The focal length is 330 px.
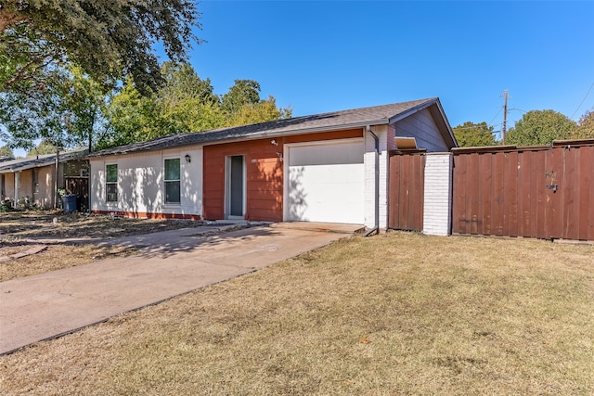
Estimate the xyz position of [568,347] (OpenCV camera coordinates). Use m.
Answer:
(2.09, 1.15, 2.56)

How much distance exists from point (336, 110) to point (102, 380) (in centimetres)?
1086

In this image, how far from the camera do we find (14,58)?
438 inches

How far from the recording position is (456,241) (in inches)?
267

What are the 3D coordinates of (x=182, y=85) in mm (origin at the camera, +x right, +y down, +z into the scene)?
(-12875, -12614, 37406)

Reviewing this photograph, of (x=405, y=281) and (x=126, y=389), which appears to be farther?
(x=405, y=281)

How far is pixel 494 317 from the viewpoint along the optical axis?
3.15 metres

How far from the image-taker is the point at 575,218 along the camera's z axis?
249 inches

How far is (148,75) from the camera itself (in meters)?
9.61

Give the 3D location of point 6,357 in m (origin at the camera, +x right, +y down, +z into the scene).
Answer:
(-2.22, 1.22, 2.55)

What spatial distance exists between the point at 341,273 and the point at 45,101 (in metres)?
16.3

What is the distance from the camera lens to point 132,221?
1234 centimetres

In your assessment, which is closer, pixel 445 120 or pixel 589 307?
pixel 589 307

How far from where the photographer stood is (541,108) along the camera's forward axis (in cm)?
3828

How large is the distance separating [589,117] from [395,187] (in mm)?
23065

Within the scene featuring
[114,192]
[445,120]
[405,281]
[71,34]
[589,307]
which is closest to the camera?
[589,307]

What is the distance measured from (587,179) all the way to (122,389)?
25.8 feet

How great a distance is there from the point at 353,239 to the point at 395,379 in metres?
5.02

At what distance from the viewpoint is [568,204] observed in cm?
637

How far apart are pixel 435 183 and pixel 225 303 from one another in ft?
18.4

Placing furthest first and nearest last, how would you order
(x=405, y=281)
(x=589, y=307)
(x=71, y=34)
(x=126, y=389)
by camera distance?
1. (x=71, y=34)
2. (x=405, y=281)
3. (x=589, y=307)
4. (x=126, y=389)

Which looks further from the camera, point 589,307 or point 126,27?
point 126,27

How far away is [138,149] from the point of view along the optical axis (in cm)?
1286
